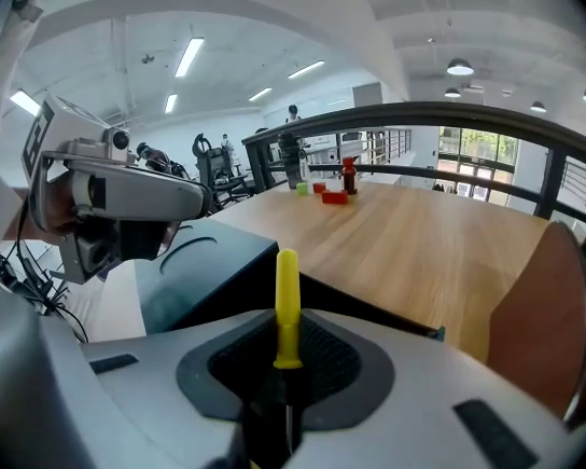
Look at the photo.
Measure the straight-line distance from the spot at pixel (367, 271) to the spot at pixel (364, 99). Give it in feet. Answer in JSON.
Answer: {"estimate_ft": 18.2}
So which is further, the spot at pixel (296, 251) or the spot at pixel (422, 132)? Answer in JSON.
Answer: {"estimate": "spot at pixel (422, 132)"}
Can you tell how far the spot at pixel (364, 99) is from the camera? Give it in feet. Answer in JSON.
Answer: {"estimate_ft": 11.9}
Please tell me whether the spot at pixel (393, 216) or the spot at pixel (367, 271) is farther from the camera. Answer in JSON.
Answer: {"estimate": "spot at pixel (393, 216)"}
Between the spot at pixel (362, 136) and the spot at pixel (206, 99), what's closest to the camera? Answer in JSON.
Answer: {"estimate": "spot at pixel (362, 136)"}
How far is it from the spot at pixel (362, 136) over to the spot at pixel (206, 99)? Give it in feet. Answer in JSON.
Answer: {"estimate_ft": 17.8}
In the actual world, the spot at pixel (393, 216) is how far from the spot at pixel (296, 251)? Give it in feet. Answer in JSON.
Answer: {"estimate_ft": 0.7}
